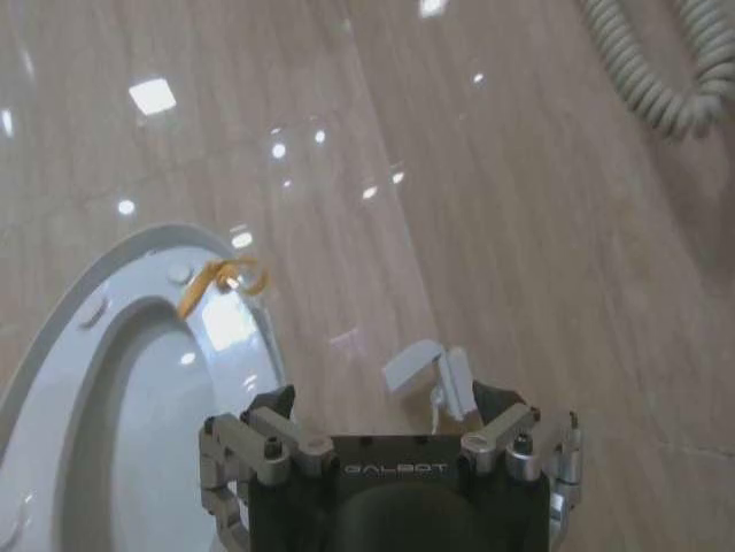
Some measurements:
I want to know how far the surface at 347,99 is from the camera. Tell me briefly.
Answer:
Approximately 37.2in.
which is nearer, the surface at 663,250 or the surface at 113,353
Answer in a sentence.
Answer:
The surface at 663,250 sits closer.
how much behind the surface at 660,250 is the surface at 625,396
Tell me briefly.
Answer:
Around 2.6in, I think.
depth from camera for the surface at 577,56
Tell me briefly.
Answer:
Around 12.0in.
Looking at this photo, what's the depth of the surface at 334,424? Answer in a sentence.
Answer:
The camera is 31.0in from the surface at 334,424.
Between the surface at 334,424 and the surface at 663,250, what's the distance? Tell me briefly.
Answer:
Around 25.4in, point to point.
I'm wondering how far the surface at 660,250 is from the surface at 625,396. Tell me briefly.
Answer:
Around 4.7in.
